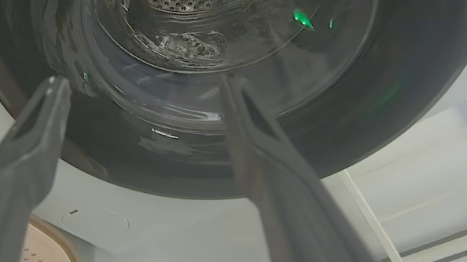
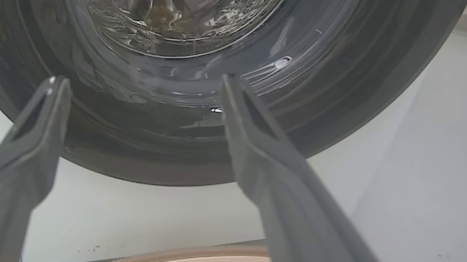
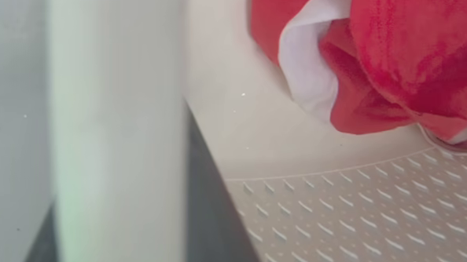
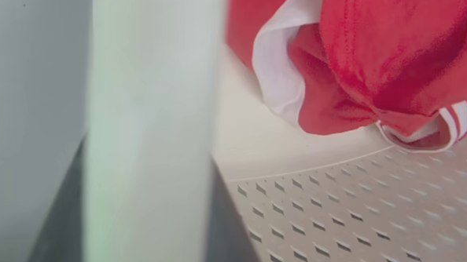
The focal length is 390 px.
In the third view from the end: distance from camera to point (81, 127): 39.4cm
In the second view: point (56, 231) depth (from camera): 53.5cm
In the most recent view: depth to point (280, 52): 21.7cm
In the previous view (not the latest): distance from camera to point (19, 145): 21.9cm
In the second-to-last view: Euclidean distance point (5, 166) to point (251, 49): 17.0cm
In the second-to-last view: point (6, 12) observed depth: 19.8cm
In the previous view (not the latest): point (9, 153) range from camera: 21.8cm
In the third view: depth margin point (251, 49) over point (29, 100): 3.5cm
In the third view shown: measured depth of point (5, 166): 21.8cm
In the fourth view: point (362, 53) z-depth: 19.6cm
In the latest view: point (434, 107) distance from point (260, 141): 9.3cm
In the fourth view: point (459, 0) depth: 19.4cm
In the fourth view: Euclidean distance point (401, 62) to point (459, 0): 3.8cm
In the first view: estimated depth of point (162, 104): 48.8cm
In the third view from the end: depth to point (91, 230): 55.7cm
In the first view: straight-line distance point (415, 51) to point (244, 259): 95.5cm
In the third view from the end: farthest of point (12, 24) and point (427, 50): point (427, 50)
